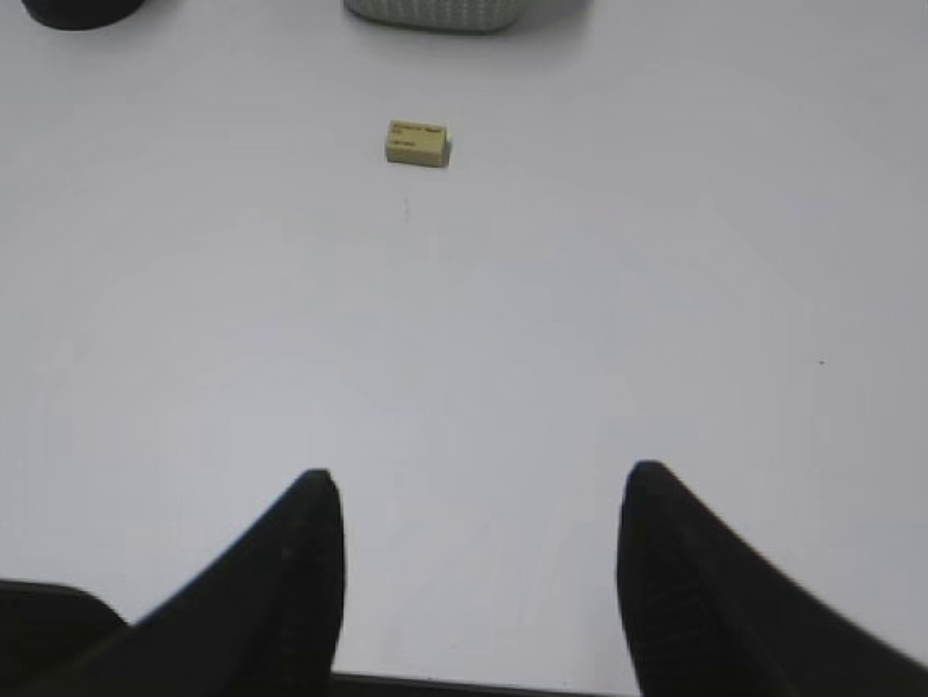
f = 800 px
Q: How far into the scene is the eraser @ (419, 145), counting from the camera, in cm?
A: 43.4 centimetres.
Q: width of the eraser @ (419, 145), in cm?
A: 2.2 centimetres.
